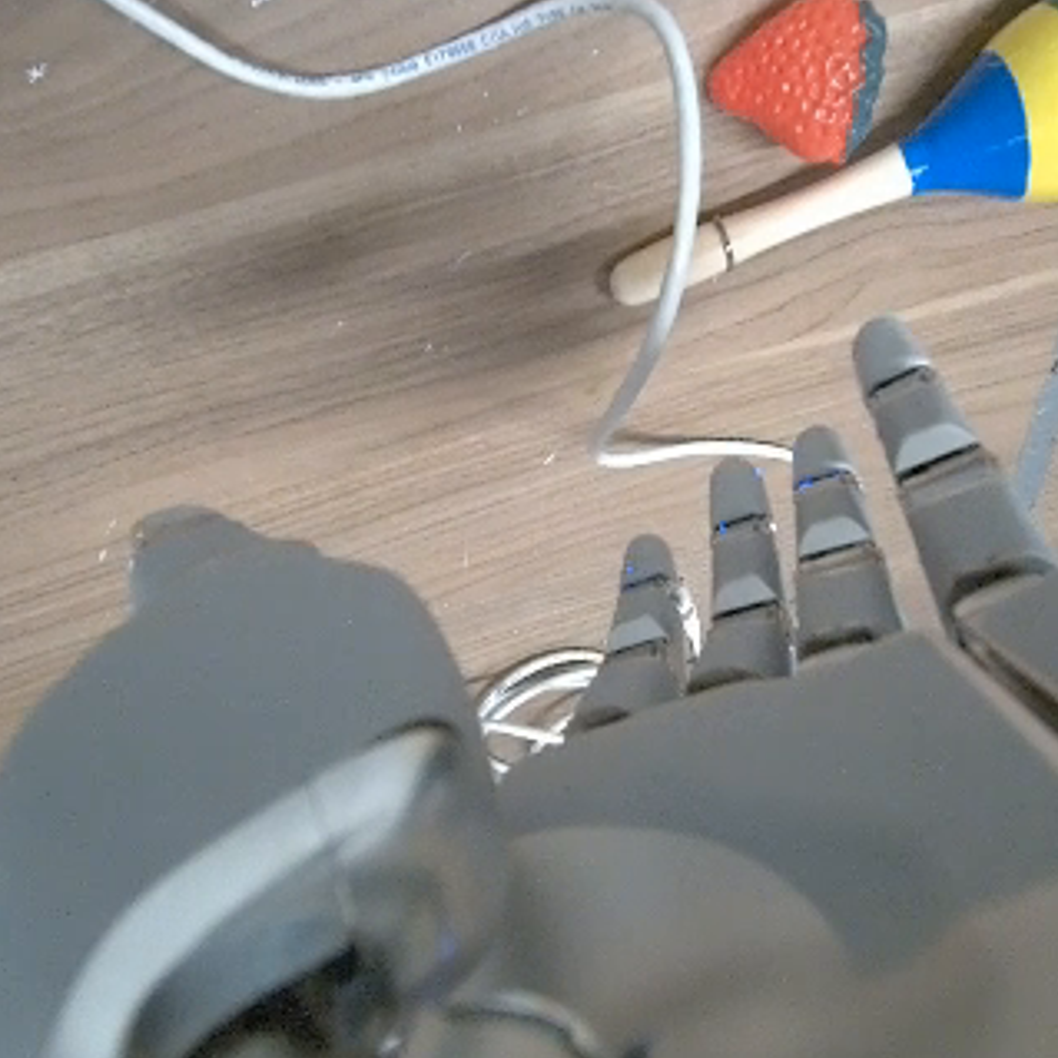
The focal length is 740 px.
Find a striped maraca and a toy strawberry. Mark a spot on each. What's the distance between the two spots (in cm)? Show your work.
Striped maraca: at (1016, 111), depth ≈ 22.2 cm
Toy strawberry: at (797, 67), depth ≈ 21.5 cm
Difference across the image ≈ 6.9 cm
Depth difference = 22.2 − 21.5 = 0.7 cm
Straight-line distance = √(difference across the image² + depth difference²) = √(6.9² + 0.7²) = 6.9 cm
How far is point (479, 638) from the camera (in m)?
0.39
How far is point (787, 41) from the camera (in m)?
0.21
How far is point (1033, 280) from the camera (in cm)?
31.4
